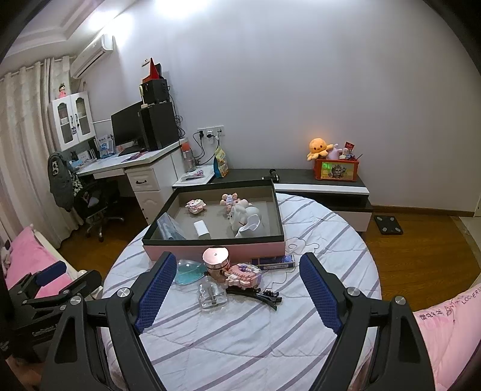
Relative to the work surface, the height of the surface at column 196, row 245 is 4.2 cm.
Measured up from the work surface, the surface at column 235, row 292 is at 0.0 cm.
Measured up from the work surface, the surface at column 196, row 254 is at 2.1 cm.
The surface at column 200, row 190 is 3.5 cm above the work surface.
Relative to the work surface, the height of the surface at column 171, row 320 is 0.0 cm.
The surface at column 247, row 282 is 2.7 cm above the work surface.
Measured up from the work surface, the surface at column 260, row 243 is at 4.2 cm.
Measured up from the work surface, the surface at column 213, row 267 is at 3.5 cm.
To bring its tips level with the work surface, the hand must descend 16.6 cm.
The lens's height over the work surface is 26.5 cm.
